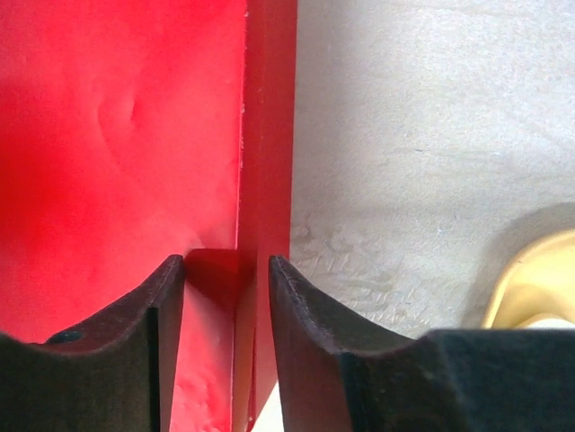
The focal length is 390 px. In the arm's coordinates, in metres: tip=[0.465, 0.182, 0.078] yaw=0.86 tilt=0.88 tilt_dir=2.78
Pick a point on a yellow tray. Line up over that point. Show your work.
Yellow tray: pixel (550, 285)
Spot straight below the gripper: (226, 262)
Error right in the picture ≈ 0.121 m
Error up in the picture ≈ -0.012 m
Picture right, in the arm's axes = (cos(yaw), sin(yaw)) = (cos(0.86), sin(0.86)) = (0.652, 0.758)
Picture up, in the arm's axes = (-sin(yaw), cos(yaw)) = (-0.758, 0.652)
Move = error right × picture right + error up × picture up = 0.121 × (0.652, 0.758) + (-0.012) × (-0.758, 0.652) = (0.088, 0.084) m
Target = tip + move = (0.465, 0.182) + (0.088, 0.084) = (0.553, 0.266) m
Length of the move = √(0.088² + 0.084²) = 0.122 m
Lined up to begin with (within 0.02 m)? 0.122 ≥ 0.02, so no
